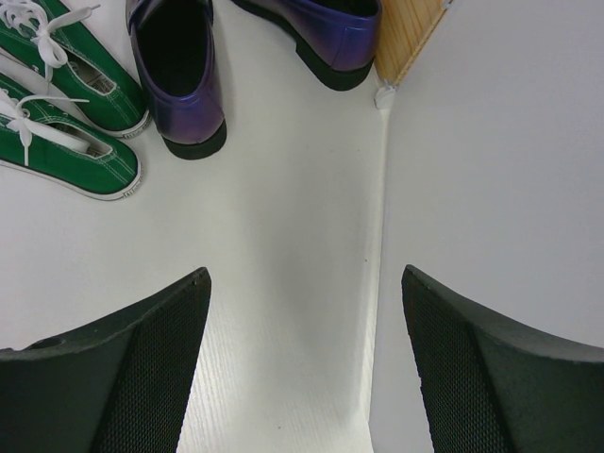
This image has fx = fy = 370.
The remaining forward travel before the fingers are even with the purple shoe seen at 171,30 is 31.7 centimeters.
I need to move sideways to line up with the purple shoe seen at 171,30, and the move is 13.8 centimeters left.
